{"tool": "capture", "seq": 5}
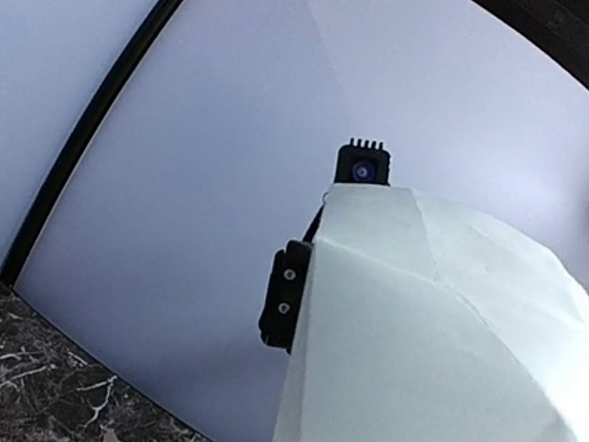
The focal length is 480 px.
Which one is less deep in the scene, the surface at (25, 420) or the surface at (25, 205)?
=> the surface at (25, 420)
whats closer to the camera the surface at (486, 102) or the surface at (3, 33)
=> the surface at (3, 33)
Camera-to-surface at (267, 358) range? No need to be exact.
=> 83 centimeters
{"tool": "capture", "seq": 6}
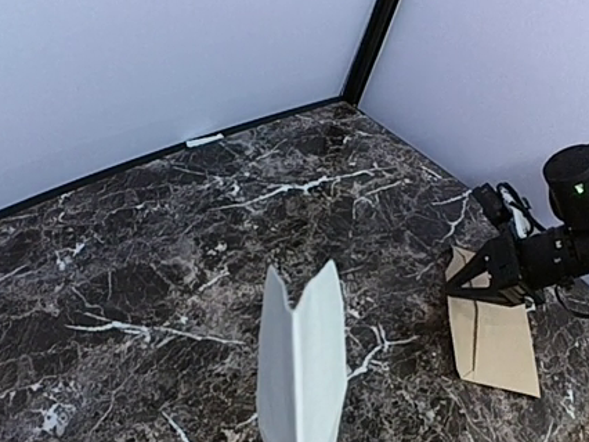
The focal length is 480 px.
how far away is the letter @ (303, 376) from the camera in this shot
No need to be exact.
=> 8 centimeters
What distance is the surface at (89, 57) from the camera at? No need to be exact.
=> 47 centimeters
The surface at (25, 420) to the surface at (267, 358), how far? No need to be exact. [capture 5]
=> 44 centimeters
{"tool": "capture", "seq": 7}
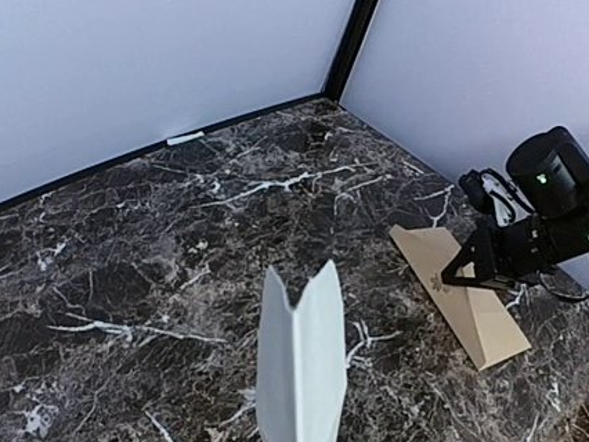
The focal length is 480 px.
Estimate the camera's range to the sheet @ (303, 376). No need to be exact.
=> 8 centimeters
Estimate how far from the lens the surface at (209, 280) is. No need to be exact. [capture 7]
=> 49 centimeters
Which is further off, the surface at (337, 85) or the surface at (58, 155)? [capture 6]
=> the surface at (337, 85)
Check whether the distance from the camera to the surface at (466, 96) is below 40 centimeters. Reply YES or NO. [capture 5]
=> NO
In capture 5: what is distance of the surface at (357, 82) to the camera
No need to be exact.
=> 82 centimeters
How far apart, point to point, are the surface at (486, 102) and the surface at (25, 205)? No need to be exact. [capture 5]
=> 88 centimeters
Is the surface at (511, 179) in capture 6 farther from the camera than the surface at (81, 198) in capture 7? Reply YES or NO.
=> YES
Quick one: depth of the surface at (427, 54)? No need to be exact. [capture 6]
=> 82 centimeters
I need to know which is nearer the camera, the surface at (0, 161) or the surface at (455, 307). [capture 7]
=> the surface at (0, 161)
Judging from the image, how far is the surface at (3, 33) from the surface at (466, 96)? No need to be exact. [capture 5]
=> 75 centimeters
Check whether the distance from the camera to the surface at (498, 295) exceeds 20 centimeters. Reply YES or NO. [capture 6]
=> YES
